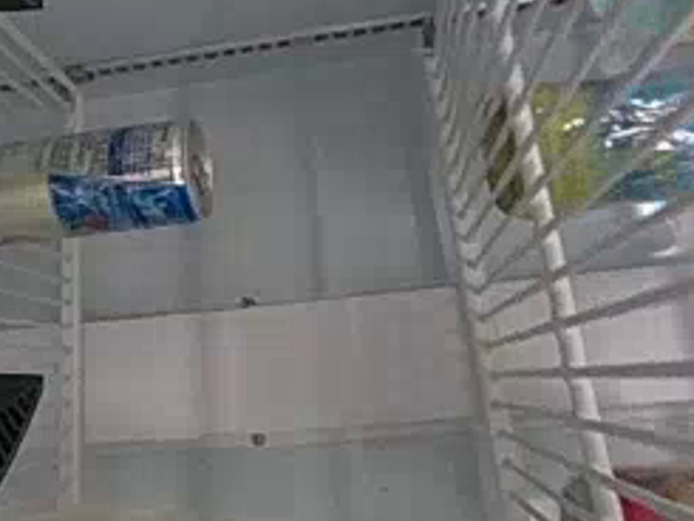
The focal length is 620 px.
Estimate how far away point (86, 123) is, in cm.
50.7
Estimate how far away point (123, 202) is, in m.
0.294
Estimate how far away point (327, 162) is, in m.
0.472
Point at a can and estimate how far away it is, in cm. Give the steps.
Position in the image: (114, 179)
Opposite edges: (67, 137), (79, 232)
Apparent size = √((79 − 67)² + (232 − 137)²) = 96 px
Actual size ≈ 4.8 cm
Depth = focal length × actual size ÷ apparent size = 620 × 4.8 ÷ 96 = 31.0 cm
